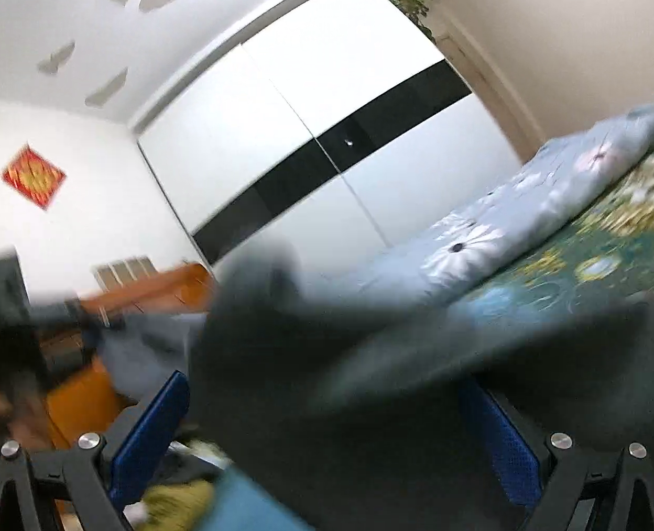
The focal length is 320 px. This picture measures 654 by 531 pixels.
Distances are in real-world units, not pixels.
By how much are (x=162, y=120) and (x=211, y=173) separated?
0.65 m

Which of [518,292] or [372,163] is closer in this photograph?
[518,292]

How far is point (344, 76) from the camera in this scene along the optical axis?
1769 mm

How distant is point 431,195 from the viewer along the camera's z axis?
1.81 meters

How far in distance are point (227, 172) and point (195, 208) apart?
1.121 ft

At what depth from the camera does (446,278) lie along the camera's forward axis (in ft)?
2.11

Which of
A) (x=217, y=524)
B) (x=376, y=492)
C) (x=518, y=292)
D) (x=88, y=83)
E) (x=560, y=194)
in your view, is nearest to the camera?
(x=376, y=492)

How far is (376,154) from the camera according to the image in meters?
1.82

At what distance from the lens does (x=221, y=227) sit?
203.6cm

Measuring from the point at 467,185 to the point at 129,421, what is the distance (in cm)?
199.4

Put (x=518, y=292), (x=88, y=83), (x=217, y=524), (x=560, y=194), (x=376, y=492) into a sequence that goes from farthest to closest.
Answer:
(x=88, y=83) > (x=560, y=194) > (x=518, y=292) > (x=217, y=524) > (x=376, y=492)

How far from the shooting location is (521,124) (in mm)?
2895

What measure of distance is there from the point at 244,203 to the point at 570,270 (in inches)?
73.59

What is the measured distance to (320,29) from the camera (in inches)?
67.95

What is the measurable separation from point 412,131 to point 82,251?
190.3cm

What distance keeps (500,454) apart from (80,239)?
169.3 cm

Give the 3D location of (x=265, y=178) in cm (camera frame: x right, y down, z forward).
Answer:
(-38.4, -54.6, 194.3)

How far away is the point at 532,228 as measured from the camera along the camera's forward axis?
0.57 metres

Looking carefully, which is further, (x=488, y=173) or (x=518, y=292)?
(x=488, y=173)

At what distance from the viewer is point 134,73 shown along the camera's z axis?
1.64 meters

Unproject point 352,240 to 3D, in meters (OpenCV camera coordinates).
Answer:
(0.152, -0.152, 1.915)

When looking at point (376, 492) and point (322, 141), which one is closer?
point (376, 492)

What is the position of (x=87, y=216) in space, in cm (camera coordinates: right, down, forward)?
(-124.1, -27.1, 131.7)
